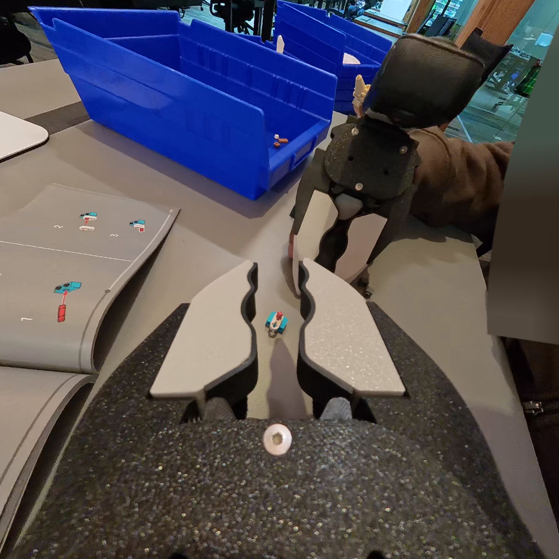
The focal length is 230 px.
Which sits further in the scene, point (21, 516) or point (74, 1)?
point (74, 1)

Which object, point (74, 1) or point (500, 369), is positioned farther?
point (74, 1)

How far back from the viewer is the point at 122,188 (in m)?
0.261

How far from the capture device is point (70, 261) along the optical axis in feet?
0.573

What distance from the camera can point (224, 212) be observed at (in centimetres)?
27.2

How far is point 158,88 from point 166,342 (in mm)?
281

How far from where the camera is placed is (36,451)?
0.113m

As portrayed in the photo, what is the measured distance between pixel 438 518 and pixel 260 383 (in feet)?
0.468

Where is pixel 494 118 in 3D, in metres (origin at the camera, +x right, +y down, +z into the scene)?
(3.525, -2.629, 3.839)

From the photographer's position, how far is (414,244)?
307mm

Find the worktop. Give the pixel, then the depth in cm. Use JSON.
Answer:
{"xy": [211, 242], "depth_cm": 24.2}

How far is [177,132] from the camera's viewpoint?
268 mm

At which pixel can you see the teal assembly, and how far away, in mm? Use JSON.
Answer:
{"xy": [276, 323], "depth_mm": 191}

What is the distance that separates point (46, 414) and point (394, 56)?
0.241 metres

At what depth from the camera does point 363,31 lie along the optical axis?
2.300ft

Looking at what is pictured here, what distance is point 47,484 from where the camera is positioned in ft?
0.400

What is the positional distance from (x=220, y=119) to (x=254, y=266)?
0.628 feet

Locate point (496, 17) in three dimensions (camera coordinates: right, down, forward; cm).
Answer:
(96.4, -116.4, 104.3)
